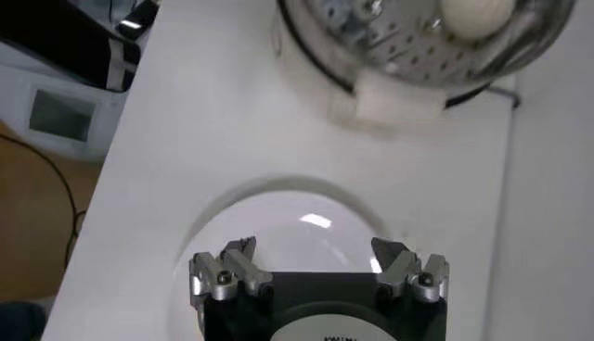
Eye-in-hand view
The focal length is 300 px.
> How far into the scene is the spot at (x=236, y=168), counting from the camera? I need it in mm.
That's 439 millimeters.
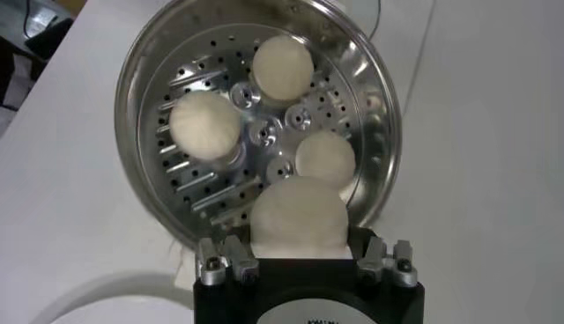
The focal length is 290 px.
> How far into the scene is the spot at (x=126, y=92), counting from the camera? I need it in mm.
That's 257 millimeters.
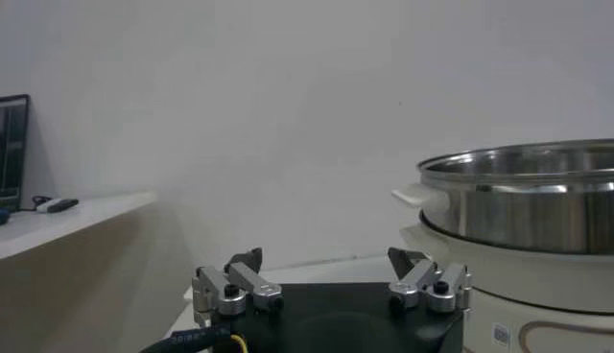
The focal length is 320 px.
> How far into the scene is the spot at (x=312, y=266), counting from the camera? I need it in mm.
That's 693 millimeters.
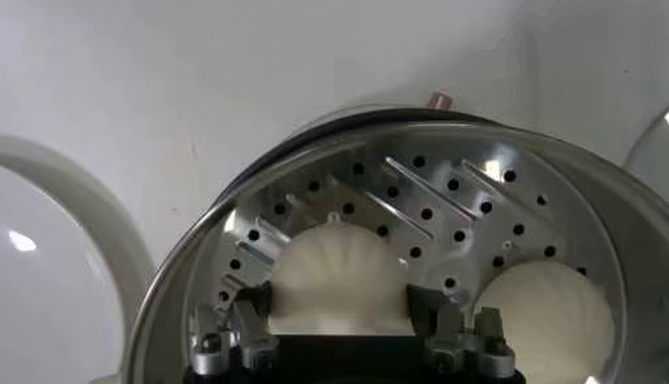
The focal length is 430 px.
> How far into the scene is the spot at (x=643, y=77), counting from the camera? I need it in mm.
That's 385 millimeters.
